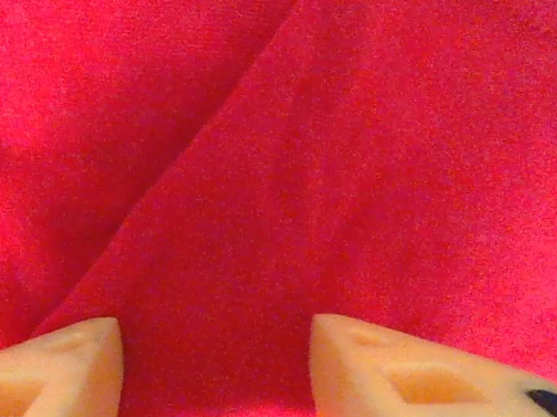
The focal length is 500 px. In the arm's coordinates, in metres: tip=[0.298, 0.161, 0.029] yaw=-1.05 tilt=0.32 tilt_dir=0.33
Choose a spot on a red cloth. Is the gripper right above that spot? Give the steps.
Red cloth: pixel (211, 100)
Spot straight below the gripper: (216, 338)
Error right in the image ≈ 0.000 m
Error up in the image ≈ 0.044 m
Image right, in the arm's axes = (cos(yaw), sin(yaw)) = (cos(-1.05), sin(-1.05)) = (0.498, -0.867)
Image up, in the arm's axes = (-sin(yaw), cos(yaw)) = (0.867, 0.498)
Move = error right * image right + error up * image up = 0.000 * (0.498, -0.867) + 0.044 * (0.867, 0.498) = (0.038, 0.022) m
Goal = tip + move = (0.298, 0.161) + (0.038, 0.022) = (0.336, 0.183) m
Distance to move = sqrt(0.038^2 + 0.022^2) = 0.044 m
Lined up (within 0.02 m)? 0.044 >= 0.02, so no
